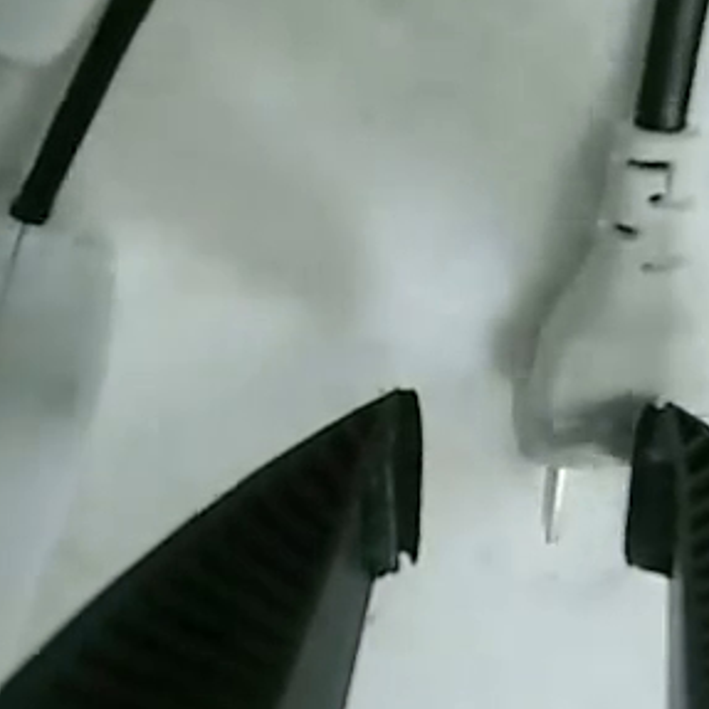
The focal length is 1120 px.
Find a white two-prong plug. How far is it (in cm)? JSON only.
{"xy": [608, 349], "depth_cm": 12.9}
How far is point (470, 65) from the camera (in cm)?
11.0
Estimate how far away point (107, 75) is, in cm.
11.4
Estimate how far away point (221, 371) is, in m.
0.134
